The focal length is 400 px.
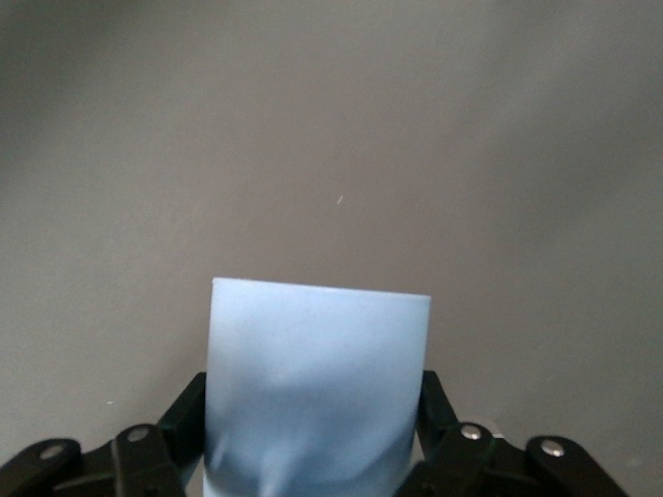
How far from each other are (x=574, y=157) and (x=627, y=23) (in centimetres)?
13.4

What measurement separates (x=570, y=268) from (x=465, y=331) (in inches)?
5.53

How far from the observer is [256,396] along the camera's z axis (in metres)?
0.12

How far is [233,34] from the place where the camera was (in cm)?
41.9

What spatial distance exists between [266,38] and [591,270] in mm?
446

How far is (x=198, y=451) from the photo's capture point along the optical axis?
0.438 feet

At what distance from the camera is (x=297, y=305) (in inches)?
4.70

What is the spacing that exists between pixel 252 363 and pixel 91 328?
492 millimetres

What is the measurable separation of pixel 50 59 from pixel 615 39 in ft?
1.95

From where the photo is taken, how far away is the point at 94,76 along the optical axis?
0.44m

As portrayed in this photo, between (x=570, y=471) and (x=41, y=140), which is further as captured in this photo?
(x=41, y=140)

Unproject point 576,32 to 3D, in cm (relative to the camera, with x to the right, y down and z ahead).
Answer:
(24.4, -21.9, 40.0)

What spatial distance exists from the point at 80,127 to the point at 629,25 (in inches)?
23.29

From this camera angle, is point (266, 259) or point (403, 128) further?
point (266, 259)

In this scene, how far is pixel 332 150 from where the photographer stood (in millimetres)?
444

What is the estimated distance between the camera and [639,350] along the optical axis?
483mm

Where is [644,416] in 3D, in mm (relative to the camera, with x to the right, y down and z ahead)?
(394, 212, 504)

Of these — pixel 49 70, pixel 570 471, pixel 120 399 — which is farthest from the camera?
pixel 120 399

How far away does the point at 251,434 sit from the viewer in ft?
0.40

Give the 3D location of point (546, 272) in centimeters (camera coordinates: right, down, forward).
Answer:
(24.7, 2.7, 46.5)

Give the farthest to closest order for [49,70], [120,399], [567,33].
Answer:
[120,399]
[49,70]
[567,33]

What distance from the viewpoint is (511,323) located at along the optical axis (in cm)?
48.3

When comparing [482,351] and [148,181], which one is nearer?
[148,181]
